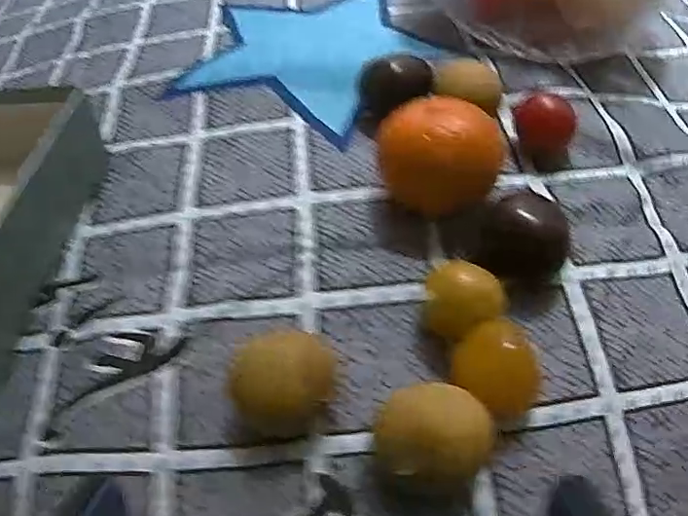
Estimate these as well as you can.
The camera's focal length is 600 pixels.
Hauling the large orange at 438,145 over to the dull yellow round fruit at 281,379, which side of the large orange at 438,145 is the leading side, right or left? Left.
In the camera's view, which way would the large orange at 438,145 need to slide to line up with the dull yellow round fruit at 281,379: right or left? Left.
